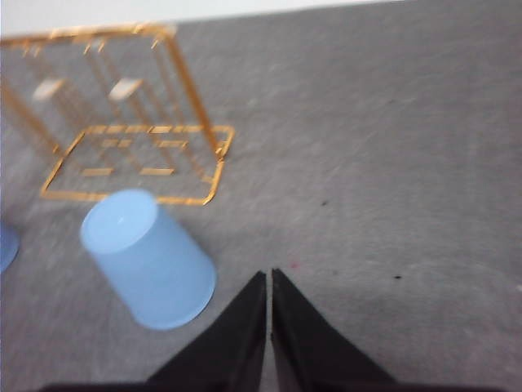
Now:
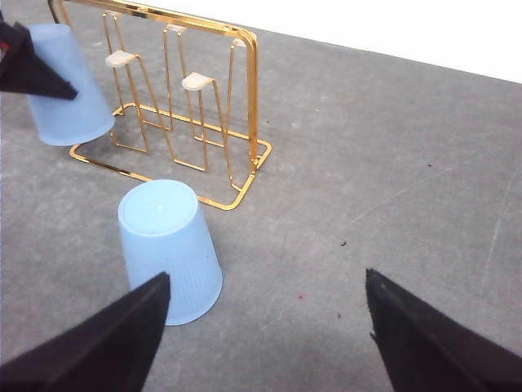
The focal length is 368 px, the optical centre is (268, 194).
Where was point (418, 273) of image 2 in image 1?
[403, 208]
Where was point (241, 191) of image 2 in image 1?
[213, 182]
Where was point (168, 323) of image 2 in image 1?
[171, 327]
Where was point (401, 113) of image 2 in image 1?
[353, 59]
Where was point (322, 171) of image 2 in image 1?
[288, 139]
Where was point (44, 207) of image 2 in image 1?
[28, 253]
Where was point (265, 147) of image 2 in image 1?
[227, 132]
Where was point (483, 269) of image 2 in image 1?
[466, 187]
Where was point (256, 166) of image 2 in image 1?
[220, 153]
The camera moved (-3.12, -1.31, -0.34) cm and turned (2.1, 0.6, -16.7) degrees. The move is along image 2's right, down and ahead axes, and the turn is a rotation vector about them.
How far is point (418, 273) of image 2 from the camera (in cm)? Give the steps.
Same point in image 1: (403, 208)
Lens distortion: small
Without the rotation = (403, 208) rotated by (-2.1, -0.6, 16.7) degrees = (388, 259)
Disparity in x = 388 - 418 = -30 px
Pixels from centre = 388 - 268 = 120 px
Depth = (focal length * move right - pixels from centre * move ahead) / disparity = (368 * (-3.12) - 120 * (-0.34)) / (-30) = (-1148.16 - (-40.8)) / (-30) = -1107.36 / (-30) = 36.9 cm
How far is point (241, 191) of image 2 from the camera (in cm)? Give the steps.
Same point in image 1: (213, 182)
Lens distortion: small
Without the rotation = (213, 182) rotated by (-2.1, -0.6, 16.7) degrees = (213, 179)
Disparity in x = 213 - 241 = -28 px
Pixels from centre = 213 - 268 = -55 px
Depth = (focal length * move right - pixels from centre * move ahead) / disparity = (368 * (-3.12) - (-55) * (-0.34)) / (-28) = (-1148.16 - 18.7) / (-28) = -1166.86 / (-28) = 41.7 cm
